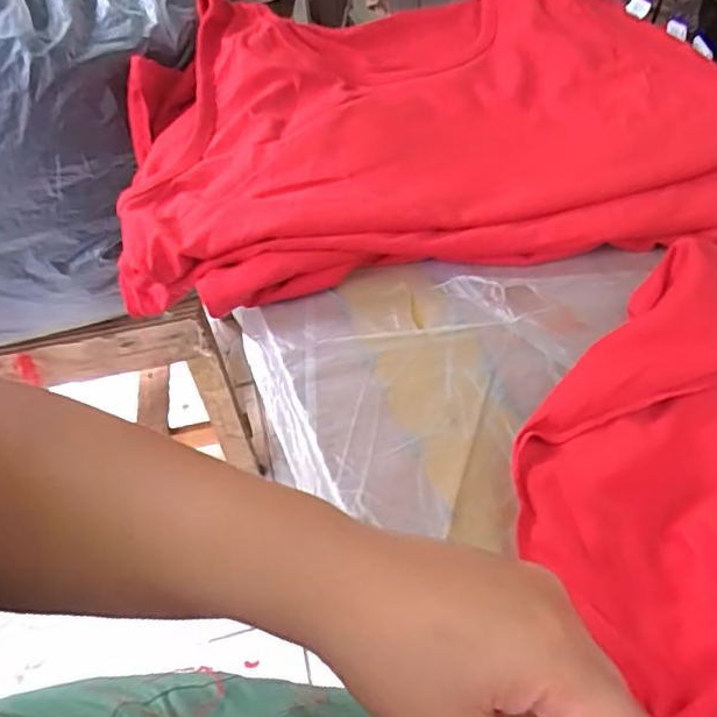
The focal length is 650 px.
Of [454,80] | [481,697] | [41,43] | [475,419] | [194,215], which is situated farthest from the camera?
[454,80]

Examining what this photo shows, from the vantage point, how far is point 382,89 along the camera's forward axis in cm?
57.6

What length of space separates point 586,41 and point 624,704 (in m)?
0.541

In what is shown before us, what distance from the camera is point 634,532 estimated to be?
29.8 cm

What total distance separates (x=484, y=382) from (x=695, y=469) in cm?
12.1

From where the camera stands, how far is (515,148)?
1.642 ft

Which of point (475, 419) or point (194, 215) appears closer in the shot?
point (475, 419)

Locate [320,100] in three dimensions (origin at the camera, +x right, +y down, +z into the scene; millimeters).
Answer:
(-32, -219, 549)

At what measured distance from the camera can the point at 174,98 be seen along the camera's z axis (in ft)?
1.882

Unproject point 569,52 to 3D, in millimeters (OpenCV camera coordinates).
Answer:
(185, -268, 553)

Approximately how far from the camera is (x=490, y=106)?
545mm

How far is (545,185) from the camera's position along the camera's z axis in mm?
463

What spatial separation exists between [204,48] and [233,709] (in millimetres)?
515

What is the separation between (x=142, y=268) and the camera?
0.426 m

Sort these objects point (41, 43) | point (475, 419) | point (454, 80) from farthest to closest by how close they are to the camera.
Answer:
point (454, 80)
point (41, 43)
point (475, 419)

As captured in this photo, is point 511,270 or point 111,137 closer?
point 511,270

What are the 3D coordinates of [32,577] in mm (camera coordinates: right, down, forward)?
(-121, 81, 252)

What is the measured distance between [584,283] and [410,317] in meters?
0.123

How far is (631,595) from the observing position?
28.4cm

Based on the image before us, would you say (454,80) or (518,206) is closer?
(518,206)

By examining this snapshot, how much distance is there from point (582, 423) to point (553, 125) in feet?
0.972

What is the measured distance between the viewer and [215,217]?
17.15 inches

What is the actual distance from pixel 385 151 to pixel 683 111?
23.0 cm
